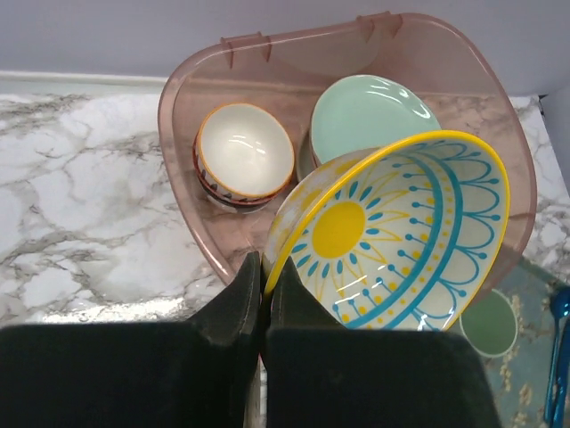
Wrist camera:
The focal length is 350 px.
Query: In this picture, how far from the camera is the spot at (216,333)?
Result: Approximately 70 millimetres.
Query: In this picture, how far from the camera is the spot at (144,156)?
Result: Approximately 460 millimetres.
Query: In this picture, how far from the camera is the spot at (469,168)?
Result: Approximately 146 millimetres.
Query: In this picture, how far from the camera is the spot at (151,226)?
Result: Approximately 441 millimetres.
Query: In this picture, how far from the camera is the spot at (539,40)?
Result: Approximately 529 millimetres.
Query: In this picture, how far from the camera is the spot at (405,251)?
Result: Approximately 186 millimetres.
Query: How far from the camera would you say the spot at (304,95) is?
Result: Its depth is about 539 millimetres.
